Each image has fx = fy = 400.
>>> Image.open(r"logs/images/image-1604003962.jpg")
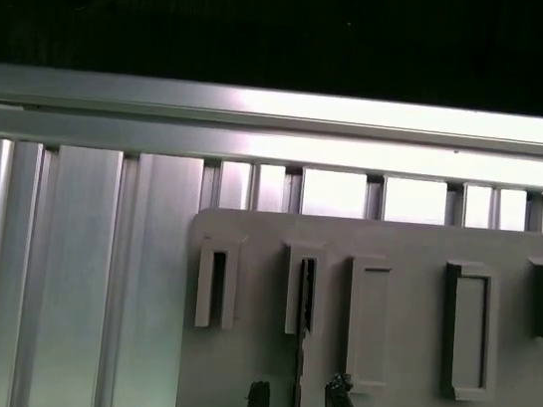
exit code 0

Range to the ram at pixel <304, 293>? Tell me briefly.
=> It's 159 mm away.
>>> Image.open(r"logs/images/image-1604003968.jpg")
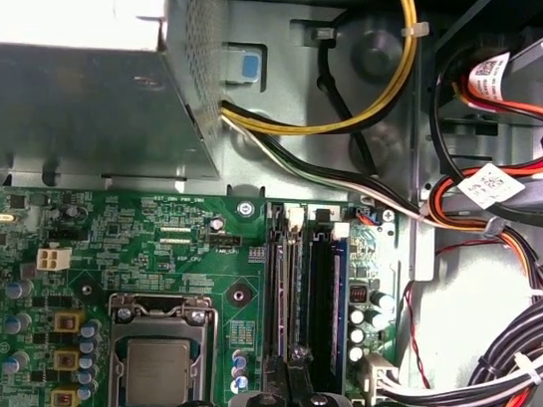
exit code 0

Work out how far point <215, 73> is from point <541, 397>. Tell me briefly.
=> Roughly 246 mm.
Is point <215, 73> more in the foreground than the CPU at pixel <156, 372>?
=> yep
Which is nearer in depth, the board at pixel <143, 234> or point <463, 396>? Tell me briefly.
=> That would be point <463, 396>.
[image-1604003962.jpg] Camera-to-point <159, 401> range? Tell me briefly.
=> Looks like 178 mm.
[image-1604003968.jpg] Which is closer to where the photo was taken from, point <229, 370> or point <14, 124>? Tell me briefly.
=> Looks like point <14, 124>.
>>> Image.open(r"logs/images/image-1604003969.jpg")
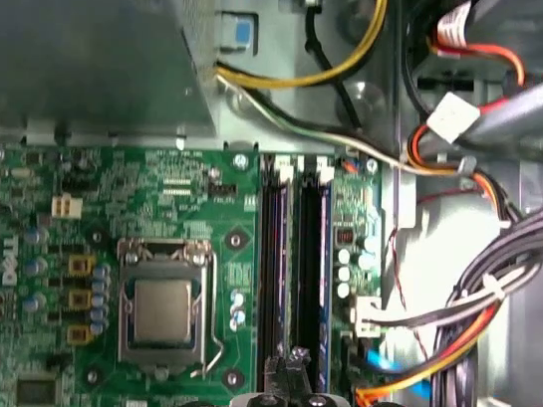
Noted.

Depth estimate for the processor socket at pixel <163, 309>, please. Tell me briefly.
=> Roughly 204 mm.
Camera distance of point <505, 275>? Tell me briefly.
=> The camera is 169 mm from point <505, 275>.
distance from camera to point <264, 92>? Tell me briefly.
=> The depth is 231 mm.
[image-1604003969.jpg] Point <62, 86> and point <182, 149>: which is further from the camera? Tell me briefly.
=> Point <182, 149> lies farther out.
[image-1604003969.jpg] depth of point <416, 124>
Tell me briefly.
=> It's about 231 mm away.
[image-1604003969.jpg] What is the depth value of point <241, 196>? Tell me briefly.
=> 217 mm, roughly.
